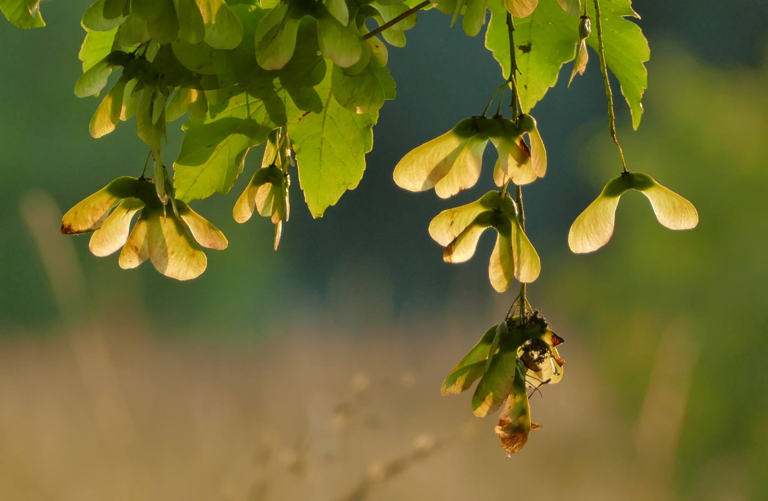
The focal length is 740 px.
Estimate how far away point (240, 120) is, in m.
0.269
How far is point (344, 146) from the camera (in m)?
0.287
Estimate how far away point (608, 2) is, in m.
0.300
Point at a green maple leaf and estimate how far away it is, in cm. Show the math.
Location: (331, 149)
Edges: (320, 216), (329, 61)
Apparent size = sqrt((329 - 320)^2 + (216 - 61)^2) = 155 px
Real size ≈ 6.0 cm
Depth = focal length * real size / apparent size = 740 * 6.0 / 155 = 28.6 cm
